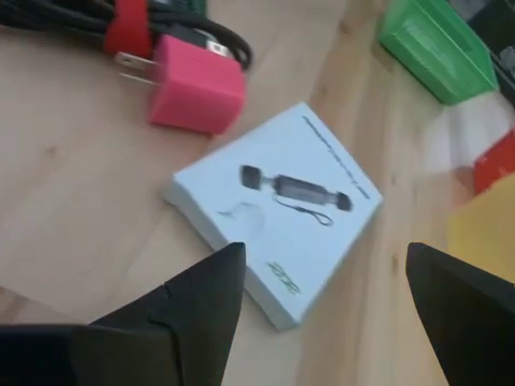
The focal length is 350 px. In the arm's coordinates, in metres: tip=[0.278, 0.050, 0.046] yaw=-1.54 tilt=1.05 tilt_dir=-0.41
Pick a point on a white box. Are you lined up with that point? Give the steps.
White box: at (279, 193)
Going straight down, the gripper lands at: (227, 299)
Offset right in the image ≈ 0.016 m
Offset up in the image ≈ 0.055 m
Image right, in the arm's axes = (cos(yaw), sin(yaw)) = (cos(-1.54), sin(-1.54)) = (0.031, -1.000)
Image up, in the arm's axes = (-sin(yaw), cos(yaw)) = (1.000, 0.031)
Move = offset right · image right + offset up · image up = 0.016 · (0.031, -1.000) + 0.055 · (1.000, 0.031) = (0.055, -0.014) m
Goal = tip + move = (0.278, 0.050) + (0.055, -0.014) = (0.333, 0.036) m
Distance to move = √(0.055² + (-0.014)²) = 0.057 m
Lined up (within 0.02 m)? 0.057 ≥ 0.02, so no
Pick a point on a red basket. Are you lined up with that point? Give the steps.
Red basket: at (513, 156)
Going straight down, the gripper lands at: (227, 299)
Offset right in the image ≈ 0.273 m
Offset up in the image ≈ 0.176 m
Image right, in the arm's axes = (cos(yaw), sin(yaw)) = (cos(-1.54), sin(-1.54)) = (0.031, -1.000)
Image up, in the arm's axes = (-sin(yaw), cos(yaw)) = (1.000, 0.031)
Move = offset right · image right + offset up · image up = 0.273 · (0.031, -1.000) + 0.176 · (1.000, 0.031) = (0.184, -0.268) m
Goal = tip + move = (0.278, 0.050) + (0.184, -0.268) = (0.462, -0.218) m
Distance to move = √(0.184² + (-0.268)²) = 0.325 m
Lined up (within 0.02 m)? 0.325 ≥ 0.02, so no
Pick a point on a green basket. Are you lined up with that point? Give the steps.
Green basket: at (429, 39)
Going straight down, the gripper lands at: (227, 299)
Offset right in the image ≈ 0.185 m
Offset up in the image ≈ 0.299 m
Image right, in the arm's axes = (cos(yaw), sin(yaw)) = (cos(-1.54), sin(-1.54)) = (0.031, -1.000)
Image up, in the arm's axes = (-sin(yaw), cos(yaw)) = (1.000, 0.031)
Move = offset right · image right + offset up · image up = 0.185 · (0.031, -1.000) + 0.299 · (1.000, 0.031) = (0.305, -0.176) m
Goal = tip + move = (0.278, 0.050) + (0.305, -0.176) = (0.583, -0.126) m
Distance to move = √(0.305² + (-0.176)²) = 0.352 m
Lined up (within 0.02 m)? 0.352 ≥ 0.02, so no
